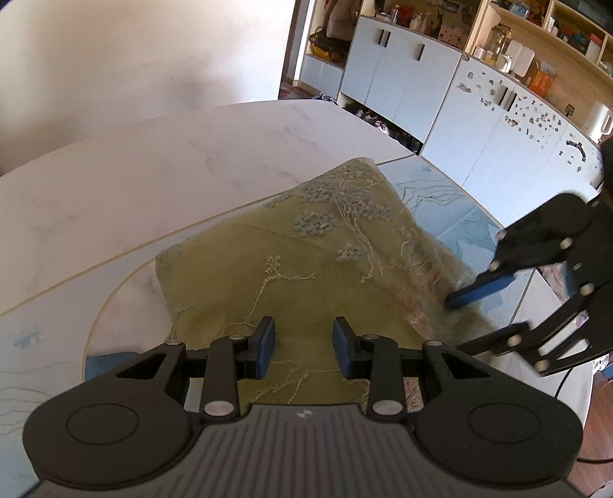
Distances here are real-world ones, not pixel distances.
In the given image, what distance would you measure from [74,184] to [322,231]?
0.29 metres

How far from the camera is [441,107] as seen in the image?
60.86 inches

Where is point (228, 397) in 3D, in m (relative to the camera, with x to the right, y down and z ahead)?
(-0.020, 0.035, 0.065)

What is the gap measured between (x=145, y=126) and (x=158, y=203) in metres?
0.18

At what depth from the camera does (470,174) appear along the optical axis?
1.59 meters

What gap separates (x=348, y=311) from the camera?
15.6cm

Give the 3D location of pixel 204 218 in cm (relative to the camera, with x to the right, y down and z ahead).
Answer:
(-9.4, -3.6, 24.9)

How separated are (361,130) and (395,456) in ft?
1.59

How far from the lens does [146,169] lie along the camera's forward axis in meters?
0.28

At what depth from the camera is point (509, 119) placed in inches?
47.61

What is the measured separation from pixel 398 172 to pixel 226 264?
0.31 m

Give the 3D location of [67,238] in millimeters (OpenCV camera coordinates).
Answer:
(-224, -18, 200)

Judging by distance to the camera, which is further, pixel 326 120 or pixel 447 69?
pixel 447 69

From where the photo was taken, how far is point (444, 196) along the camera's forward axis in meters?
0.37

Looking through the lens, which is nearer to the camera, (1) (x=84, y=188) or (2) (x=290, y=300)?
(2) (x=290, y=300)

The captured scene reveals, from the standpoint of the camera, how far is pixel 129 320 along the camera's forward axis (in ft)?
0.56

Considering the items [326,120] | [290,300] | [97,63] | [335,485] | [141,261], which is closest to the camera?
[335,485]

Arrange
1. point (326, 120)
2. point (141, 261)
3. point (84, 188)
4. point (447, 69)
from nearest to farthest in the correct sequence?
point (141, 261) < point (84, 188) < point (326, 120) < point (447, 69)

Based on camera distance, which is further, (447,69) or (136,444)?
(447,69)

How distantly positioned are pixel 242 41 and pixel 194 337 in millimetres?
1121

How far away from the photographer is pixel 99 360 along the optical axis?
0.483 feet

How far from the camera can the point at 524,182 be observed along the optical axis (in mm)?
1296
